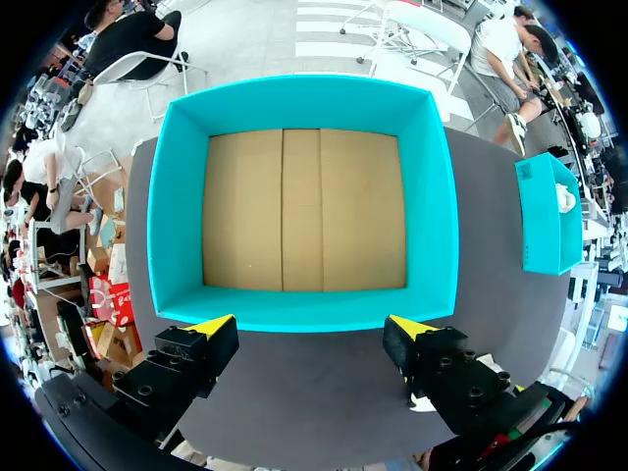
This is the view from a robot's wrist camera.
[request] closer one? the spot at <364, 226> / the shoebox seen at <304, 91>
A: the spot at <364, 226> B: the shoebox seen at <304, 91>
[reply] B
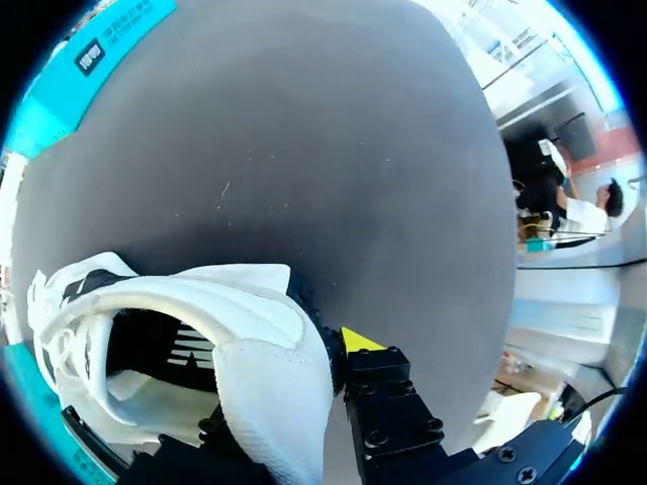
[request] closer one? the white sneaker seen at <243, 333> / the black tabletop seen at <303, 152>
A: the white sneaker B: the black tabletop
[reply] A
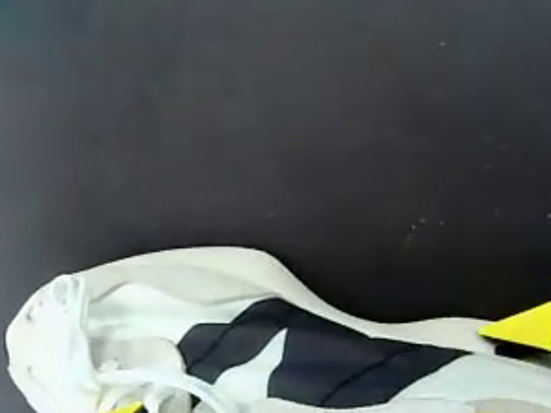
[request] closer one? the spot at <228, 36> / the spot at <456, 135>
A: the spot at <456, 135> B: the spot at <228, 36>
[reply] A
